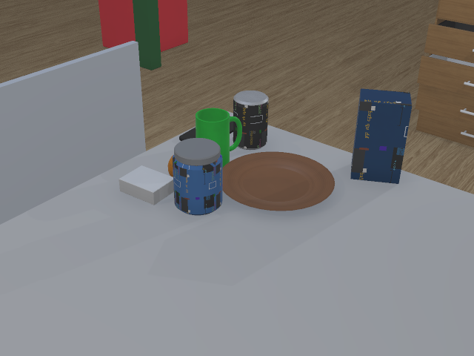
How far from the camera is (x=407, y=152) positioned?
8.926 feet

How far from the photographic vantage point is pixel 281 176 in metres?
1.20

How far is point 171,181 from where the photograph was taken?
1137 millimetres

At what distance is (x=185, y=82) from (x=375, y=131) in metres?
2.38

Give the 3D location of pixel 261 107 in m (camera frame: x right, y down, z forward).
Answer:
(0.050, -0.145, 1.259)

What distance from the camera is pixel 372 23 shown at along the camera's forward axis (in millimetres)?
4468

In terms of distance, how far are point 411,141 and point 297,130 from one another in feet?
1.74

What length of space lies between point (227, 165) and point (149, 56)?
8.056ft

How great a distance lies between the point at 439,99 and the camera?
8.822ft

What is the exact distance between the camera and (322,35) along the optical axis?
13.744 feet

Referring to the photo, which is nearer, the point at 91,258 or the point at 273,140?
the point at 91,258

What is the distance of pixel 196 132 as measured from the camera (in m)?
1.20

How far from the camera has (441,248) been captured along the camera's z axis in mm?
1011

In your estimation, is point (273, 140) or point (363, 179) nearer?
point (363, 179)

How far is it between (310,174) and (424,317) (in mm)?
408

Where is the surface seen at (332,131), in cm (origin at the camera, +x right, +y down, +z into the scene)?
(45.7, -22.0, 289.4)

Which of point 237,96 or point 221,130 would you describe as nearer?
point 221,130
